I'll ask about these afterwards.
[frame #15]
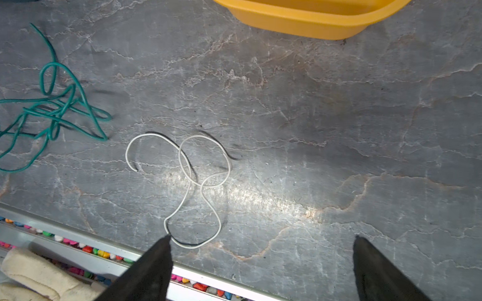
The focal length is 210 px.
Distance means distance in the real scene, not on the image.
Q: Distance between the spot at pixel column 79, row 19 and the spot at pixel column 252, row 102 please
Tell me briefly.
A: ~0.214 meters
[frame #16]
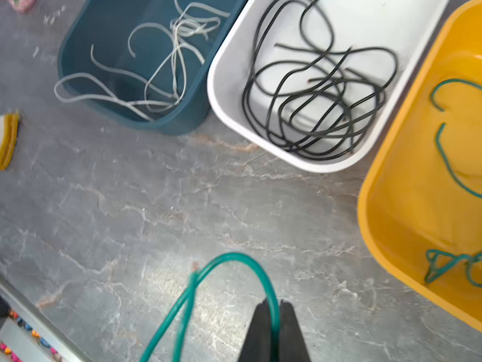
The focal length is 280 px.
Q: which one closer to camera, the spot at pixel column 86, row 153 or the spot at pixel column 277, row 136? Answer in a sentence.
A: The closer one is the spot at pixel column 277, row 136.
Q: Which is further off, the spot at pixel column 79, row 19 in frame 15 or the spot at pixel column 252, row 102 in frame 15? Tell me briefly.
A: Farther: the spot at pixel column 79, row 19 in frame 15
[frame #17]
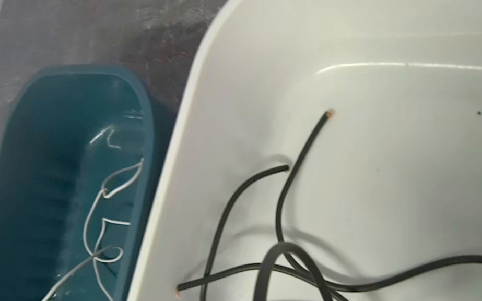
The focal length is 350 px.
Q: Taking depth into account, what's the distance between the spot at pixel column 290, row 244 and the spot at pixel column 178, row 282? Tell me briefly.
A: Around 0.058 meters.
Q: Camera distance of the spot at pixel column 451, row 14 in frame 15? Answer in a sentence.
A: The camera is 0.151 meters from the spot at pixel column 451, row 14 in frame 15.
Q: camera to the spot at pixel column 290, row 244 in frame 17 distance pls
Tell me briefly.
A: 0.166 meters or so.
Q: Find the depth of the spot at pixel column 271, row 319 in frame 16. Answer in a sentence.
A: The depth is 0.085 meters.
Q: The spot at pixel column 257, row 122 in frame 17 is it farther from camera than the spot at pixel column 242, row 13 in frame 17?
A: Yep
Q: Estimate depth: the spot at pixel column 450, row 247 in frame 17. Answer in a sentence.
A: That's 0.143 meters.
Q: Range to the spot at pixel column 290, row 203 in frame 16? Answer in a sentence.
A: The camera is 0.289 meters from the spot at pixel column 290, row 203 in frame 16.
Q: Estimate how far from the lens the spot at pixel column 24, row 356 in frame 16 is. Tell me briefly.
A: Roughly 0.344 meters from the viewpoint.
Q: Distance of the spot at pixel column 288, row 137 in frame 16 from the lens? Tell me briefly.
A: 0.298 meters from the camera.
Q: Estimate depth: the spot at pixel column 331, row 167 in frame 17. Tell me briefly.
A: Roughly 0.180 meters.
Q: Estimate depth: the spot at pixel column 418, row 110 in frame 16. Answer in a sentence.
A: It's about 0.263 meters away.
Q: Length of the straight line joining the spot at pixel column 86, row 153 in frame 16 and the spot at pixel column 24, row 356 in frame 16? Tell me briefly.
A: Somewhere around 0.214 meters.
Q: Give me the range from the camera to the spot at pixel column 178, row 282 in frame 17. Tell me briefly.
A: 0.167 meters, roughly.
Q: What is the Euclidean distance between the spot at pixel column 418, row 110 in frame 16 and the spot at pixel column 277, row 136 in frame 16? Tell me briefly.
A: About 0.147 meters.
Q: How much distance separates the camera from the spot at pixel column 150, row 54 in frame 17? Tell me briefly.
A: 0.292 meters.
